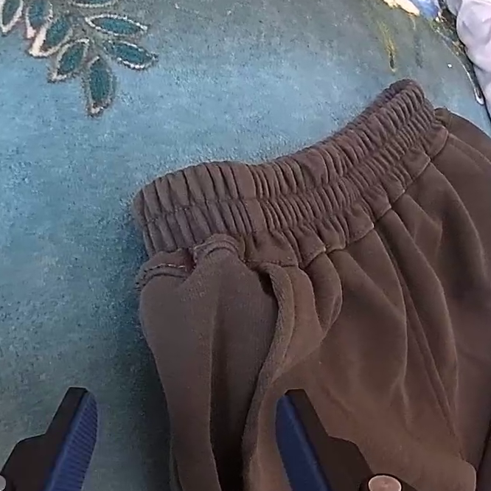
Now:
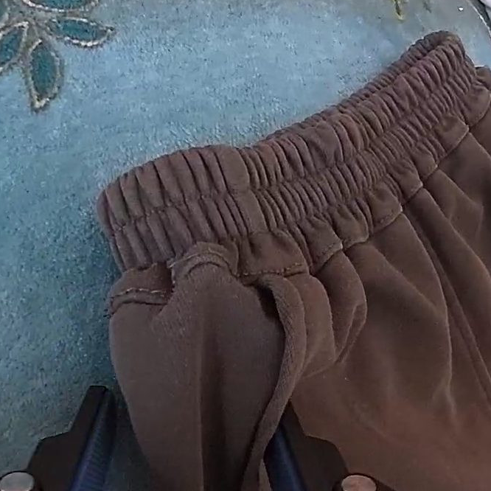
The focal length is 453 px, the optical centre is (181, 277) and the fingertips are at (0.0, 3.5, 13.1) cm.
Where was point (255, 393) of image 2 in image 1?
[254, 352]
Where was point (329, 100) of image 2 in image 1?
[322, 137]
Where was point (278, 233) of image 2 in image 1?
[275, 234]
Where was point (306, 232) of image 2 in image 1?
[297, 236]
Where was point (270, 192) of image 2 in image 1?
[270, 202]
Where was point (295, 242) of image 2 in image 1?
[288, 242]
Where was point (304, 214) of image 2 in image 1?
[295, 222]
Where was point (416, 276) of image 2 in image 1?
[382, 282]
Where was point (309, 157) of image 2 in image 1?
[301, 178]
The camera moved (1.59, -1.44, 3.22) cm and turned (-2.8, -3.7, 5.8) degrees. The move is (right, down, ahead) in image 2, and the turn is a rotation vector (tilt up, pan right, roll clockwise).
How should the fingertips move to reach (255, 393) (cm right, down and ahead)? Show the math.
In image 1: (254, 352)
Lens distortion: small
Without the rotation = (254, 352) rotated by (2.8, 3.7, -5.8) degrees = (290, 321)
Disparity in y = 321 - 393 = -72 px
Pixels from centre = 321 - 277 = 44 px
Depth = (focal length * move down - pixels from centre * move ahead) / disparity = (453 * (-1.44) - 44 * 3.22) / (-72) = (-652.32 - 141.68) / (-72) = -794 / (-72) = 11.0 cm
Right of the camera = (x - centre x) * depth / focal length = (255 - 181) * 11.0 / 453 = 1.8 cm
Down from the camera = (y - centre y) * depth / focal length = (393 - 277) * 11.0 / 453 = 2.8 cm
Offset = (right, down, depth) - fingertips = (1.8, 2.8, 11.0) - (0.0, 3.5, 13.1) = (1.8, -0.7, -2.1) cm
Is that point where the fingertips would close? maybe
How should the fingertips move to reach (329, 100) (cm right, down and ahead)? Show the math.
In image 1: (322, 137)
Lens distortion: too large to triangulate
Estimated depth ≈ 18.6 cm
Right of the camera ≈ 6.7 cm
Down from the camera ≈ -8.0 cm
Offset = (right, down, depth) - fingertips = (6.7, -8.0, 18.6) - (0.0, 3.5, 13.1) = (6.7, -11.5, 5.5) cm
Is that point where the fingertips would close? no
